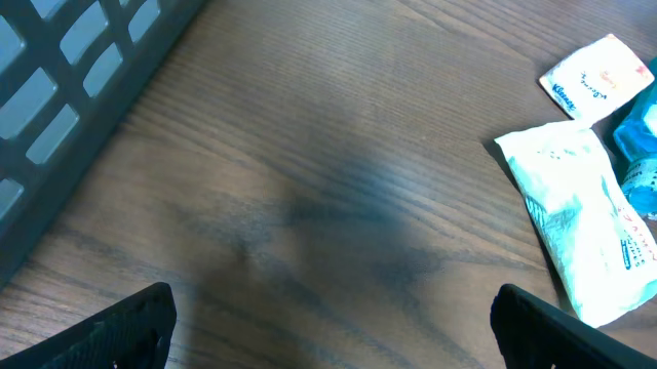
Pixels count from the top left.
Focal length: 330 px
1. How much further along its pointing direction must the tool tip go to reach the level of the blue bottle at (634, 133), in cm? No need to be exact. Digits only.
17
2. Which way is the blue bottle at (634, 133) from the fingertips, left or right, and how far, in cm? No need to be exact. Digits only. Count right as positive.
23
